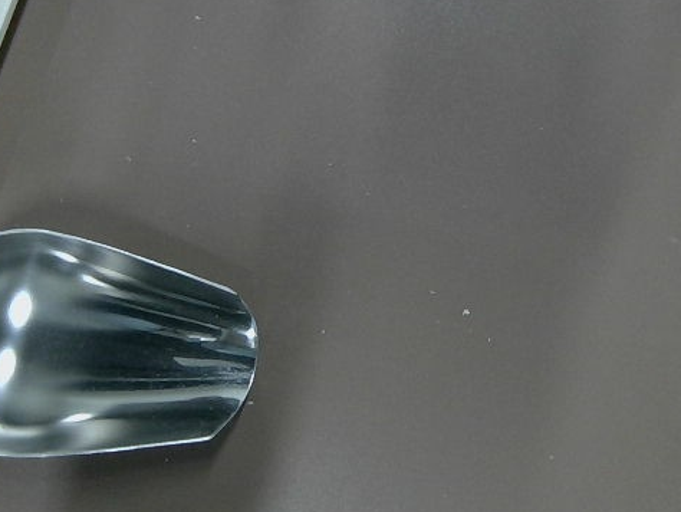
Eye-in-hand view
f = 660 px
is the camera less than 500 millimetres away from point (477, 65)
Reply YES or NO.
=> YES.
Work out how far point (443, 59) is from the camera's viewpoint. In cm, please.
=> About 33.4 centimetres.
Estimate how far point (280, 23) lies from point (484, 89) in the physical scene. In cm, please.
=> About 11.0 centimetres.
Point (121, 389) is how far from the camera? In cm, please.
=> About 31.6 centimetres.
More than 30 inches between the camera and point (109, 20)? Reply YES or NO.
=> NO.
